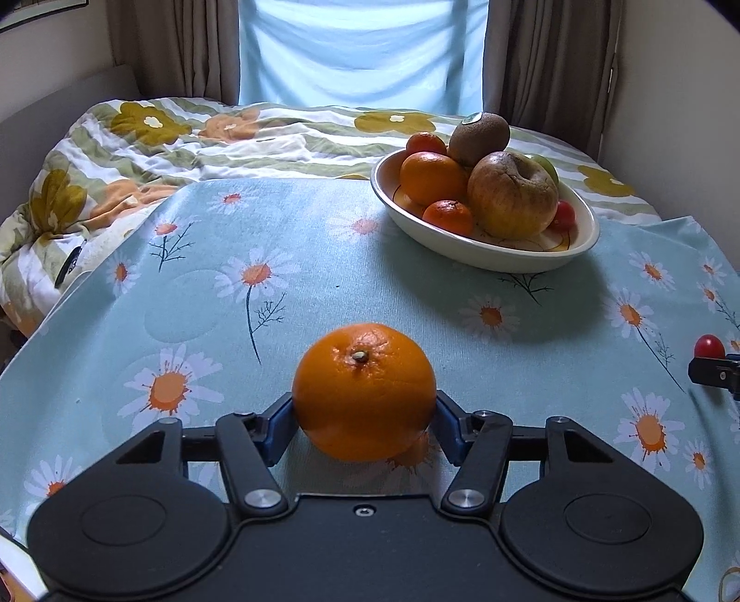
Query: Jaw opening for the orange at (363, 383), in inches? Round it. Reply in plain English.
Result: The real-world width of the orange at (363, 383) is close to 2 inches.
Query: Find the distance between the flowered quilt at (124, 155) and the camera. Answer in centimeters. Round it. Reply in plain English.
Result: Along the camera's viewing axis, the flowered quilt at (124, 155) is 78 centimeters out.
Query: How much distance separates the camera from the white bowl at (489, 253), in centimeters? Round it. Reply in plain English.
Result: Measured from the camera, the white bowl at (489, 253) is 20 centimeters away.
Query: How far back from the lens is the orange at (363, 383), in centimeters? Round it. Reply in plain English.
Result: From the viewpoint of this photo, the orange at (363, 383) is 11 centimeters away.
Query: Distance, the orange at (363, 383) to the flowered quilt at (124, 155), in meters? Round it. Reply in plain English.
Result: The segment joining the orange at (363, 383) and the flowered quilt at (124, 155) has a length of 1.13 meters.
